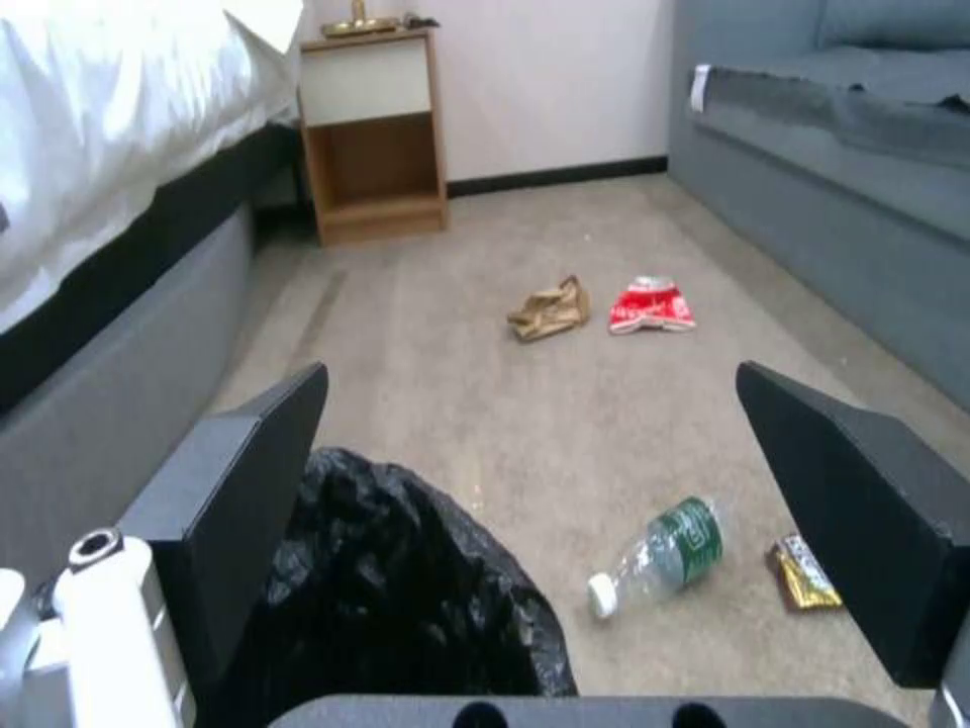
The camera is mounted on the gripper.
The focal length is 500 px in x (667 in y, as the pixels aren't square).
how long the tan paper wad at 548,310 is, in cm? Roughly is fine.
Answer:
Roughly 17 centimeters.
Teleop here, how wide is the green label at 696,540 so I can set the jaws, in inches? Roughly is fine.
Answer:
Roughly 2 inches.
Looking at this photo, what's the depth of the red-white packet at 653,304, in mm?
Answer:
Roughly 998 millimeters.
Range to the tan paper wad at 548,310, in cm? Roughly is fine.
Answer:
Roughly 100 centimeters.
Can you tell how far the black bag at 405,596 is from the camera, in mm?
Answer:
Roughly 271 millimeters.
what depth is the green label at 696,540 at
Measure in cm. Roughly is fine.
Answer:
Roughly 52 centimeters.
